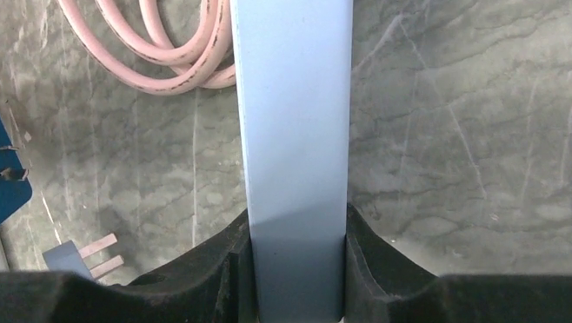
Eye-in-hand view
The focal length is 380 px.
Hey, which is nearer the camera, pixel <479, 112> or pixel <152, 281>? pixel <152, 281>
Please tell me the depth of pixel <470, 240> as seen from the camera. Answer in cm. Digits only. 13.1
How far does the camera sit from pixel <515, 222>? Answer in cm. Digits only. 12.2
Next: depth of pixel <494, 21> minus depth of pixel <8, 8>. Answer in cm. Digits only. -12.0
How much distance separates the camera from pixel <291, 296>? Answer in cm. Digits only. 11.5
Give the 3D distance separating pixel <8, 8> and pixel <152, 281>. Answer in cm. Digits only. 23.3
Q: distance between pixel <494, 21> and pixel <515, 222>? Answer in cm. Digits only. 6.7
